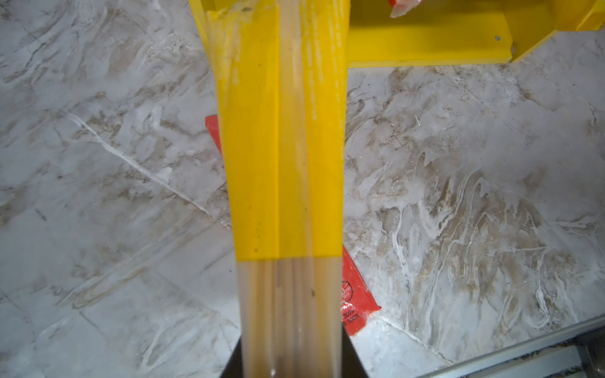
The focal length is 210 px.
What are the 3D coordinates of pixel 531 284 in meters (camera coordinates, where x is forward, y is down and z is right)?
(0.297, 0.111, 0.327)

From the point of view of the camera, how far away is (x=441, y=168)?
12.27 inches

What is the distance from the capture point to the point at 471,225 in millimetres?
301

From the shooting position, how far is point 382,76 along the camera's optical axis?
328 mm

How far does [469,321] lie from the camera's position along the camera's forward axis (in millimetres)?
276

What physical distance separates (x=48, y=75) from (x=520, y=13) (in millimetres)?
695

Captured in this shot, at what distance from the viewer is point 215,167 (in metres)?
0.268

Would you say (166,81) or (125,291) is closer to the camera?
(125,291)

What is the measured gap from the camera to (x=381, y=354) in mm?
255

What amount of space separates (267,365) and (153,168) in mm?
274

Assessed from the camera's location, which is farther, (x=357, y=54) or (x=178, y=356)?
(x=357, y=54)

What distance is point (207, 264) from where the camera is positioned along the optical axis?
248 mm

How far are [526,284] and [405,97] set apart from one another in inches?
11.90

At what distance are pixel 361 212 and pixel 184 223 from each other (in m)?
0.222

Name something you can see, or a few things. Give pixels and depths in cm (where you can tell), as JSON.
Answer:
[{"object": "red spaghetti pack", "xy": [358, 301], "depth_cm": 23.4}, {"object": "marble table", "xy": [458, 196], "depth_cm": 30.7}, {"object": "yellow two-tier shelf", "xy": [425, 39], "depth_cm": 33.9}, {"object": "yellow-and-clear spaghetti pack", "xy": [281, 164]}]

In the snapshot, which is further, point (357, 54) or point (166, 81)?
point (357, 54)

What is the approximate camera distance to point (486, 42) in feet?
1.157

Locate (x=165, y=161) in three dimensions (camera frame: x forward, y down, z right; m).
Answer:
(0.262, -0.044, -0.165)
